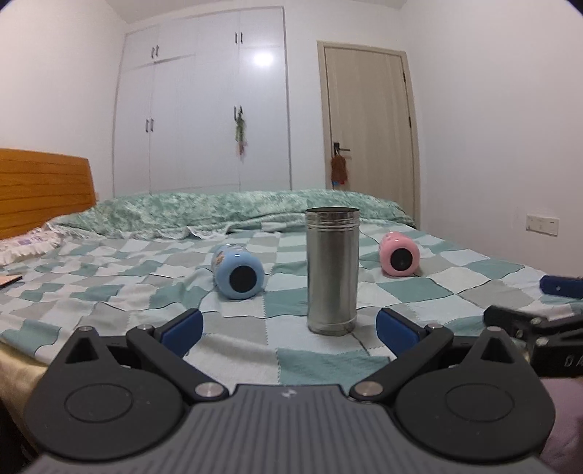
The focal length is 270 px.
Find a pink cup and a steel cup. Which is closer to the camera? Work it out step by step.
Pink cup: pixel (399, 254), depth ≈ 49.4 cm
Steel cup: pixel (332, 270), depth ≈ 29.5 cm
Compare the depths: 29.5 < 49.4
Answer: steel cup
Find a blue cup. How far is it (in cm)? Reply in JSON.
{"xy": [239, 272], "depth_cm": 42.8}
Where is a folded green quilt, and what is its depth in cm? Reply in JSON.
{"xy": [233, 212], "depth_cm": 115.4}
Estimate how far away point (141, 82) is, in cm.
204.7
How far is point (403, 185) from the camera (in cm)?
235.3
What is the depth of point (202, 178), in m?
2.26
